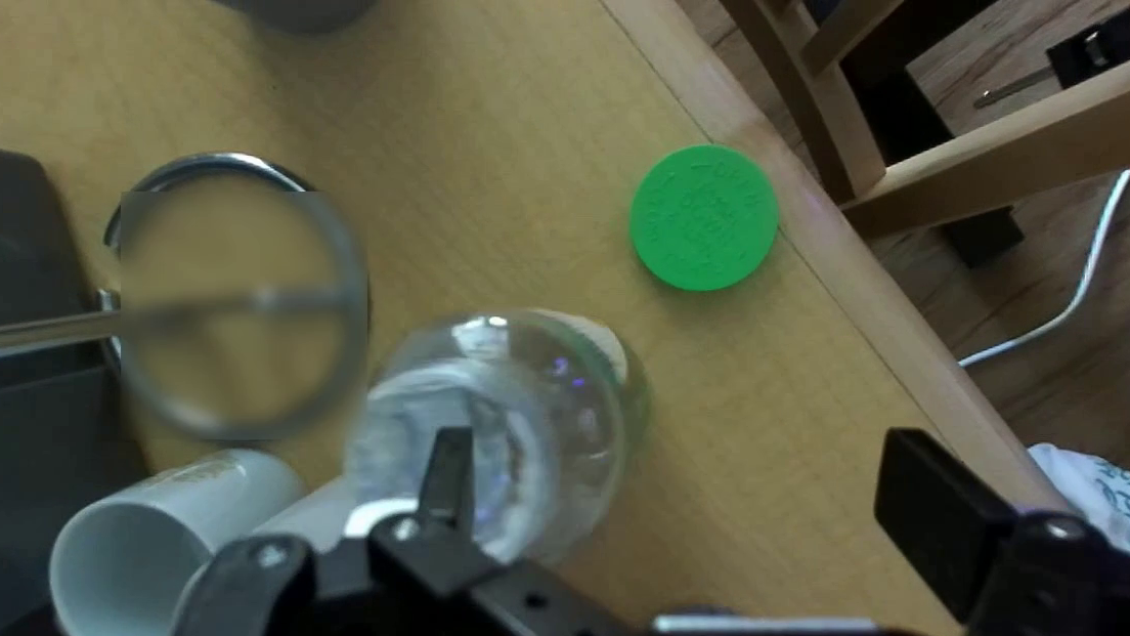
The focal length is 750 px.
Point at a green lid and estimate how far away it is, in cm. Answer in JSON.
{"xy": [706, 201], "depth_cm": 30.3}
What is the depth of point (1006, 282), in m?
1.03
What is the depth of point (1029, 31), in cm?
96.9
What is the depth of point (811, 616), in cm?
33.7
